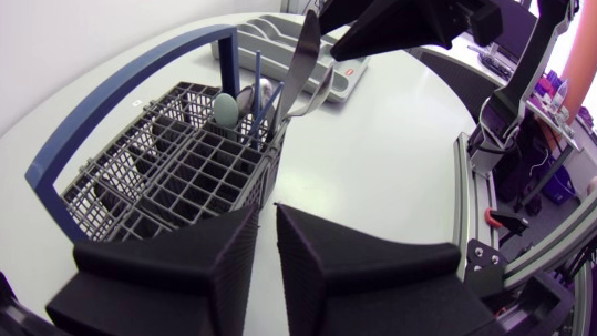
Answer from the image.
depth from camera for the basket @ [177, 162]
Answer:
19.5cm.
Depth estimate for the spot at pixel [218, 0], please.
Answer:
79.2cm.
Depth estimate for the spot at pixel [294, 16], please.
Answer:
87.5cm.
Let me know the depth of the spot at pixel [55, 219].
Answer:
8.1cm.
